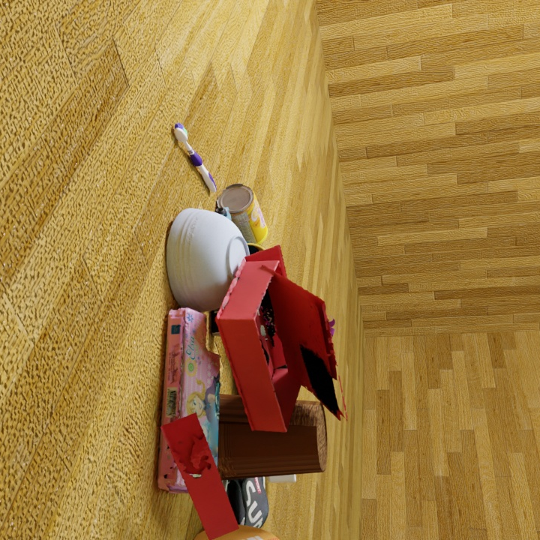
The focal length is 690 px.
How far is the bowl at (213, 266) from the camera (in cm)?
95.9
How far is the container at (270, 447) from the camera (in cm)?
102.5
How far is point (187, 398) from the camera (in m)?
0.851
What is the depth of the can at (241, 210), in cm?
119.0
